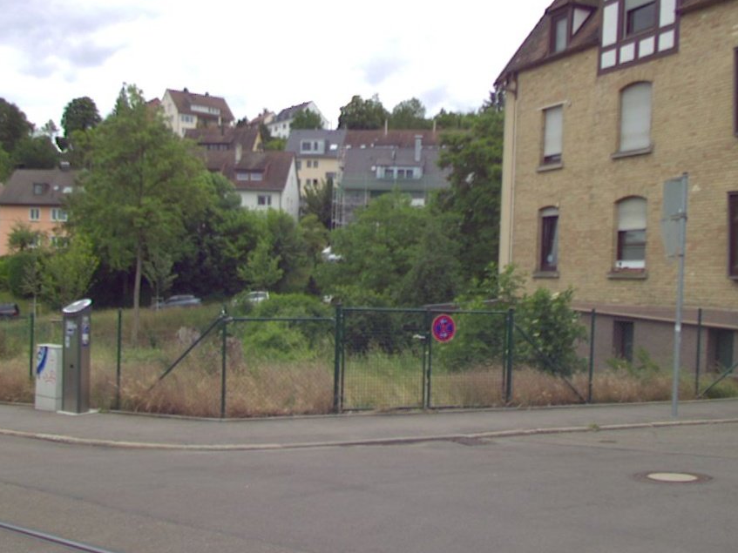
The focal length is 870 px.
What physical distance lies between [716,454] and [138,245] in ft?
158

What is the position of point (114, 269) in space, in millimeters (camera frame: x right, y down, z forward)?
(-18858, -479, 63036)

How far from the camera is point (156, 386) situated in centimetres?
1449

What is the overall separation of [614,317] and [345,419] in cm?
1303

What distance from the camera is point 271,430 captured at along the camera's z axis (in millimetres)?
11545

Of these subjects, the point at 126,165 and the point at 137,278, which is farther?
the point at 137,278

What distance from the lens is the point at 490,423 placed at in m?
12.9

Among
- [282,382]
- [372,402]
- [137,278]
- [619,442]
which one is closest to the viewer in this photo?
[619,442]

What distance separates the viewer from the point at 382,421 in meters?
12.6

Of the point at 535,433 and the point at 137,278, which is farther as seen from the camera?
the point at 137,278

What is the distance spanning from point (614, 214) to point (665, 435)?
1262cm

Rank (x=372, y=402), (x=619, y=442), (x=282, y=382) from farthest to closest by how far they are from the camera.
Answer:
(x=282, y=382) → (x=372, y=402) → (x=619, y=442)

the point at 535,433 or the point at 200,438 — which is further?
the point at 535,433

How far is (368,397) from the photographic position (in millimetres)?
13755

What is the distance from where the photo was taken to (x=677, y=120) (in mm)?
22215

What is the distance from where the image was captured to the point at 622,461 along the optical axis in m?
9.87

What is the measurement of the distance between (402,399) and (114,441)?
516 centimetres

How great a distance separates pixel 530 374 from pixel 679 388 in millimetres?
2783

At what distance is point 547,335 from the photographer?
17826 millimetres

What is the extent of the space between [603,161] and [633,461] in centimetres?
1593

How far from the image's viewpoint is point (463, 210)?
56964mm

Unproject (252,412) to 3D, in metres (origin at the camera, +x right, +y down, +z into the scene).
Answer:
(-1.67, 1.88, 12.22)

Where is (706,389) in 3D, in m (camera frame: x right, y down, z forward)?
(6.09, 2.02, 16.20)
